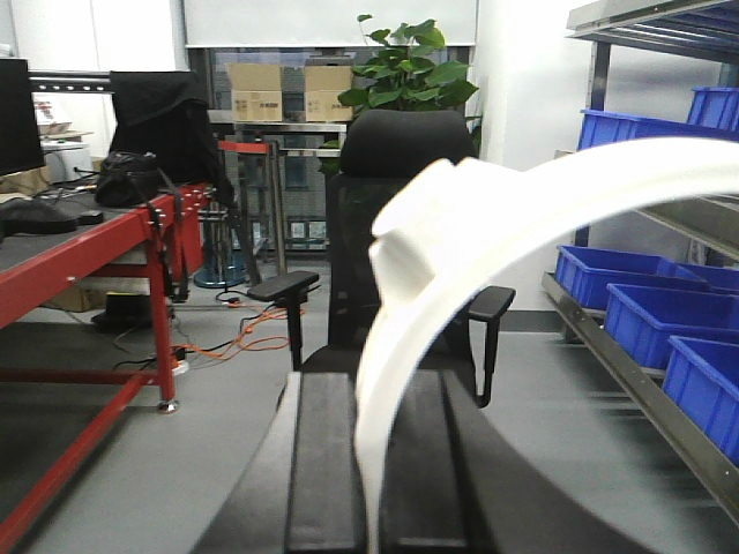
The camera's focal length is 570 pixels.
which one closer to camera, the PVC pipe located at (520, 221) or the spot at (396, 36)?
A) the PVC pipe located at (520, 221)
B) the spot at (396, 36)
A)
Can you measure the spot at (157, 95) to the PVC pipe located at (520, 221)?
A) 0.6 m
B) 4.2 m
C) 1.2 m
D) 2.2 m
D)
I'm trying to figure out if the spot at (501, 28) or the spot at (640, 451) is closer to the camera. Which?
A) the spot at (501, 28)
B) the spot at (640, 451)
B)
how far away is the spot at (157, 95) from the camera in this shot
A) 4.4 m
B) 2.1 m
B)
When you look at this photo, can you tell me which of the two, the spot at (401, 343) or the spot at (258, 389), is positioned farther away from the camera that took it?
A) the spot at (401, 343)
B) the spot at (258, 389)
B)
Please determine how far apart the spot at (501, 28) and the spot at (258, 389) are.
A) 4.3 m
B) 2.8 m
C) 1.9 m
C)
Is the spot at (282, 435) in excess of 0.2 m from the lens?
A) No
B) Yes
A)
